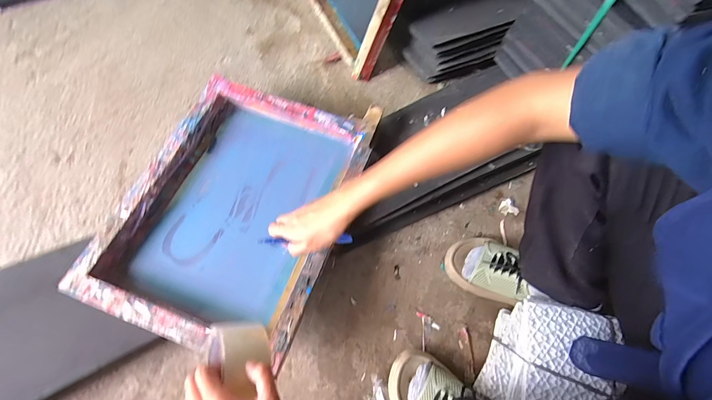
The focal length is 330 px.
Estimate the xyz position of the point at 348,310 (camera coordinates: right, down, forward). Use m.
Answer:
(-0.013, 0.195, 0.593)

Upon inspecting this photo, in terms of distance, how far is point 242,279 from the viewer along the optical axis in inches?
22.02

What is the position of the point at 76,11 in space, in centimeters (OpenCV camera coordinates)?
(-75.1, -50.7, 90.1)

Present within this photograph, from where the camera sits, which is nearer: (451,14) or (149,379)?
(149,379)

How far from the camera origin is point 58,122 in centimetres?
73.9

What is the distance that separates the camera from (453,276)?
0.612 meters

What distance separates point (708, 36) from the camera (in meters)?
0.188

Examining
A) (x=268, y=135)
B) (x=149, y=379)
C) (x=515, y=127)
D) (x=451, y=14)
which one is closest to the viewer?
(x=515, y=127)

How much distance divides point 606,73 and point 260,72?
29.62 inches

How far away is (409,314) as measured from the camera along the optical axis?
59.5 centimetres

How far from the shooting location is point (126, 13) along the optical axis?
892mm

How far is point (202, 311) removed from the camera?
53.0 cm

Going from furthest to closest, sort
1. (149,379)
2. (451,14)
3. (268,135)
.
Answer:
(451,14), (268,135), (149,379)

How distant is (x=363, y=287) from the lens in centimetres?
61.0

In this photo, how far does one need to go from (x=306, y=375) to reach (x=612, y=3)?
2.501 ft

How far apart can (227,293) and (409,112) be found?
0.485 metres

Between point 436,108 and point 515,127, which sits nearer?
point 515,127

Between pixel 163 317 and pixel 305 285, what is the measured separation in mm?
209

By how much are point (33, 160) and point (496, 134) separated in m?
0.897

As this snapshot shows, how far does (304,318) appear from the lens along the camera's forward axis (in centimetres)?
57.6

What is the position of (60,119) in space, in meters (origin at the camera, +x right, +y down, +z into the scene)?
(-0.657, -0.179, 0.744)

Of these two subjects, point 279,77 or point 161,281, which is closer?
point 161,281

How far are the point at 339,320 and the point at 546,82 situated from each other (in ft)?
1.549
